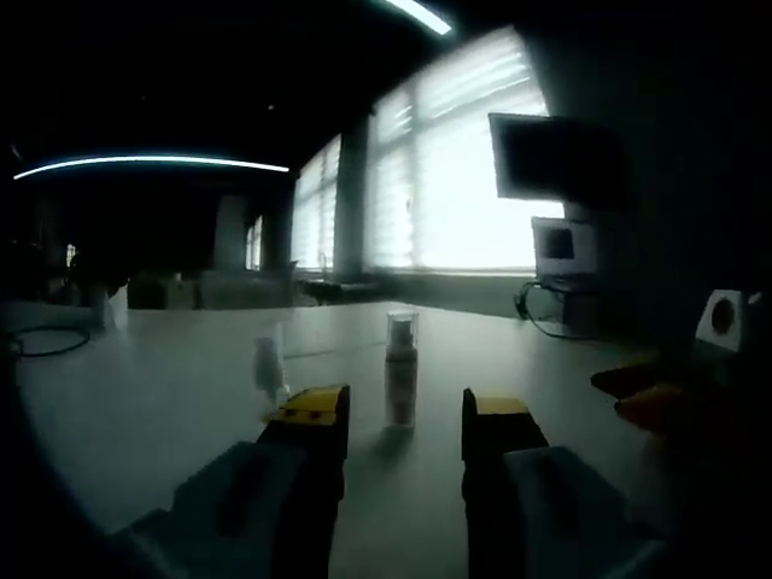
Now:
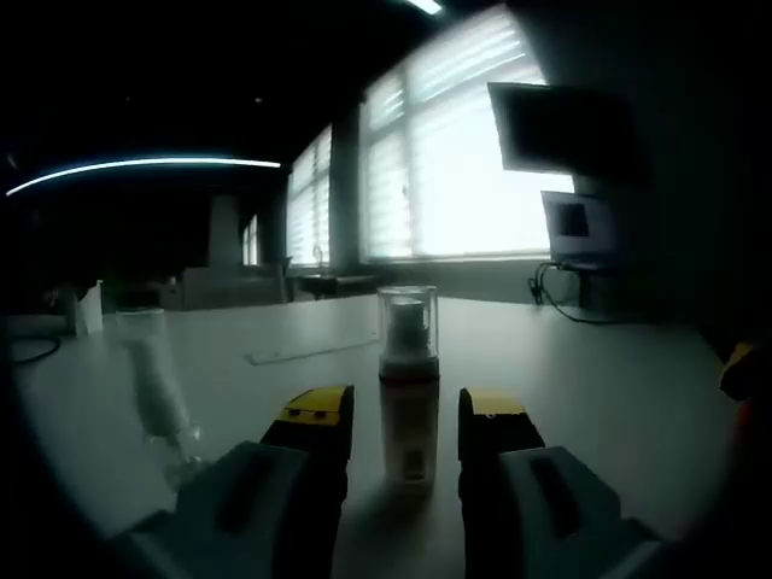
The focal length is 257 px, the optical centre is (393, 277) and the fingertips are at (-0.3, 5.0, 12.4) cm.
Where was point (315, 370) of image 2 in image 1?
[316, 370]
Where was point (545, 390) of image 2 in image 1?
[526, 396]
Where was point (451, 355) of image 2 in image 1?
[441, 359]
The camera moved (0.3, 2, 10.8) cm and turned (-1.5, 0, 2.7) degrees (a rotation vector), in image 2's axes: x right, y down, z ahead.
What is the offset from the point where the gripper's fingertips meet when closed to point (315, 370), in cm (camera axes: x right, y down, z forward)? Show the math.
Match in image 1: (316, 370)
Lens distortion: small
Corrected for the turn = (316, 370) rotated by (1.5, 0, -2.7) degrees = (321, 366)
Parallax in x = 321 − 315 = 6 px, too small to triangulate
Depth by eye ≈ 31.3 cm
Right of the camera ≈ -10.3 cm
Down from the camera ≈ 12.3 cm
Offset = (right, down, depth) − fingertips = (-10.3, 12.3, 31.3) − (-0.3, 5.0, 12.4) = (-10.0, 7.3, 18.9) cm
Would the fingertips close on that exact spot? no
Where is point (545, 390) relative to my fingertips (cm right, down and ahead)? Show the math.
Match in image 1: (526, 396)
Lens distortion: too large to triangulate
Depth by eye ≈ 21.4 cm
Right of the camera ≈ 16.0 cm
Down from the camera ≈ 11.8 cm
Offset = (right, down, depth) − fingertips = (16.0, 11.8, 21.4) − (-0.3, 5.0, 12.4) = (16.3, 6.8, 9.0) cm
Would the fingertips close on that exact spot? no
